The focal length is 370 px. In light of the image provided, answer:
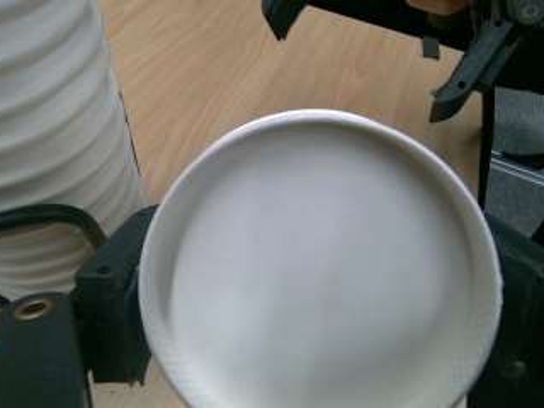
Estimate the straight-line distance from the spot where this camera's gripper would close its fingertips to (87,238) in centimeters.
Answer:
8.5

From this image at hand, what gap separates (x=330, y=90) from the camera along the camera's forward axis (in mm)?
381

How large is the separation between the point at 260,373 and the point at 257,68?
357 millimetres

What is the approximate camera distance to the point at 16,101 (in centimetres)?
9.6

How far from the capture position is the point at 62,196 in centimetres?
12.7

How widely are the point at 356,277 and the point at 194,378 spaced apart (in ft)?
0.130

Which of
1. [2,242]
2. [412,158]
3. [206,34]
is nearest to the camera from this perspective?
[412,158]

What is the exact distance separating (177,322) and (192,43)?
385 millimetres

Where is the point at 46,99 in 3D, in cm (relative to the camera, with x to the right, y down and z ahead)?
(-6.5, -3.0, 10.4)

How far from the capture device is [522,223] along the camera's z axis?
1.082m

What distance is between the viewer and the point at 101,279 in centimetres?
6.8

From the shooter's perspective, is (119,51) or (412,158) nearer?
(412,158)

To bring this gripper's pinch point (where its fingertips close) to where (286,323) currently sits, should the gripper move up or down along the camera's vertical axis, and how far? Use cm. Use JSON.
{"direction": "down", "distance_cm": 1.8}

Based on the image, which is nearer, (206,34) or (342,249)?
(342,249)

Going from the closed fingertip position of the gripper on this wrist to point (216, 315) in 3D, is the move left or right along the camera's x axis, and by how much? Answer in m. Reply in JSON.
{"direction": "left", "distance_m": 0.020}

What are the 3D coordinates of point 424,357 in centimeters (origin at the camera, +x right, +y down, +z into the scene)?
(3.1, 3.1, 7.5)

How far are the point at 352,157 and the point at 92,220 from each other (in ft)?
0.353

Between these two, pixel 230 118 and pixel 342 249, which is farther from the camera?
pixel 230 118

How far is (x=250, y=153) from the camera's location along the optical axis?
0.072 metres

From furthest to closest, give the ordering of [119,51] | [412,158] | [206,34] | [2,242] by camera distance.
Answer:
[206,34], [119,51], [2,242], [412,158]

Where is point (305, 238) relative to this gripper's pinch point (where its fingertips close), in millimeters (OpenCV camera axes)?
(-1, 0, -38)

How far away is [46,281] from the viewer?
159 mm

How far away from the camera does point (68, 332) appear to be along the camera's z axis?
5.8 cm

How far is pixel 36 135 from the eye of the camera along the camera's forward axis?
0.345ft

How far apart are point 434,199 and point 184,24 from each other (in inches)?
16.61

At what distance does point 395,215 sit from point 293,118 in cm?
2.8

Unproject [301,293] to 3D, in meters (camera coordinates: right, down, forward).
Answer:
(0.006, 0.019, 0.077)
